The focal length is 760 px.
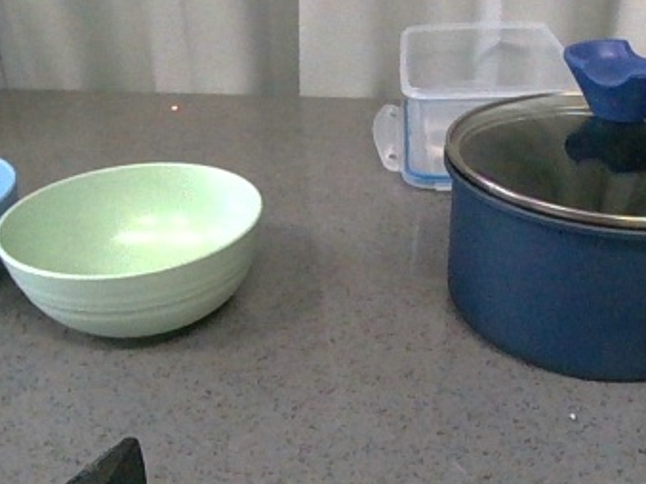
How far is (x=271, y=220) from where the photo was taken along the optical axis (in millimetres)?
525

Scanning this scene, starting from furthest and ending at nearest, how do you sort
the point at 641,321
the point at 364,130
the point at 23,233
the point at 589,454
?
the point at 364,130, the point at 23,233, the point at 641,321, the point at 589,454

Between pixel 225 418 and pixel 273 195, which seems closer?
pixel 225 418

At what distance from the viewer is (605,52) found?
1.242 feet

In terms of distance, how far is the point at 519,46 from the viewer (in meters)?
0.72

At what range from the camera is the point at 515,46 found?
0.72 metres

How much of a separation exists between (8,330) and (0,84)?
19.25 inches

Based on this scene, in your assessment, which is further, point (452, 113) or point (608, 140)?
point (452, 113)

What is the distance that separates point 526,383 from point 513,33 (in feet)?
1.49

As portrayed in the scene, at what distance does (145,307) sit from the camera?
36.6 centimetres

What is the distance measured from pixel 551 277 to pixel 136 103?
1.747 feet

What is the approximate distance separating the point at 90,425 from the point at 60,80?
55.4 centimetres

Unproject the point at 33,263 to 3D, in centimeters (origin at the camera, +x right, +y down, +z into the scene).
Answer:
(-15.1, 1.2, 40.8)

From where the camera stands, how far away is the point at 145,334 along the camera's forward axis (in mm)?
385

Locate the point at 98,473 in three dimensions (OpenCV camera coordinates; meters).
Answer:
(-0.026, 0.027, 0.090)

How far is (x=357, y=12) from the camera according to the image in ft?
2.40

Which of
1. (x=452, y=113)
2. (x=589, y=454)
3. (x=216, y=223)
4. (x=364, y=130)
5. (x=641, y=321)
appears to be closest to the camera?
(x=589, y=454)

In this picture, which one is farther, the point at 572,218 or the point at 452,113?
the point at 452,113

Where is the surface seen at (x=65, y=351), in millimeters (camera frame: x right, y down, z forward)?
(-131, 57, 397)

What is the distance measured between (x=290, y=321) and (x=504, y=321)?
0.12 m

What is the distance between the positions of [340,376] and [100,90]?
53.9 centimetres

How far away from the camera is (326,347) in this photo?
0.39 metres

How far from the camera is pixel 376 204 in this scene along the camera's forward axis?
1.777 feet
